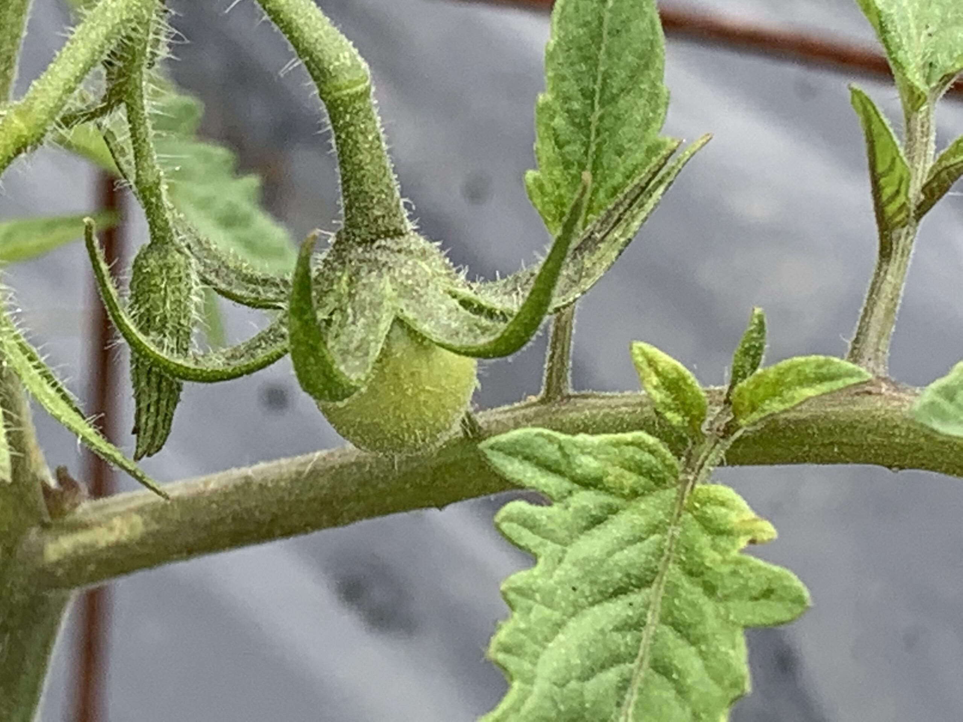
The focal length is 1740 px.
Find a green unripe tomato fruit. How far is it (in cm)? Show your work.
Position in the image: (406, 396)
Edge pixels: (345, 436), (474, 359)
Apparent size = √((474 - 345)² + (436 - 359)²) = 150 px
True size ≈ 1.1 cm
Distance from the camera = focal length × true size / apparent size = 1740 × 1.1 / 150 = 12.8 cm
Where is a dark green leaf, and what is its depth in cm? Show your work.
Position in the image: (884, 167)
Edge pixels: (857, 88), (888, 241)
Apparent size = √((888 - 857)² + (241 - 88)²) = 156 px
True size ≈ 1.2 cm
Distance from the camera = focal length × true size / apparent size = 1740 × 1.2 / 156 = 13.4 cm
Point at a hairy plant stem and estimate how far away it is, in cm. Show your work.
Position in the image: (895, 255)
Edge pixels: (868, 370), (931, 101)
Apparent size = √((931 - 868)² + (370 - 101)²) = 276 px
True size ≈ 2.2 cm
Distance from the camera = focal length × true size / apparent size = 1740 × 2.2 / 276 = 13.9 cm
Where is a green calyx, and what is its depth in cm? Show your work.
Position in the image: (167, 331)
Edge pixels: (149, 454), (167, 246)
Apparent size = √((167 - 149)² + (454 - 246)²) = 209 px
True size ≈ 1.5 cm
Distance from the camera = focal length × true size / apparent size = 1740 × 1.5 / 209 = 12.5 cm
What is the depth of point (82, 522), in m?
0.15
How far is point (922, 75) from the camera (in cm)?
13.8
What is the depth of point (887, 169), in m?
0.13
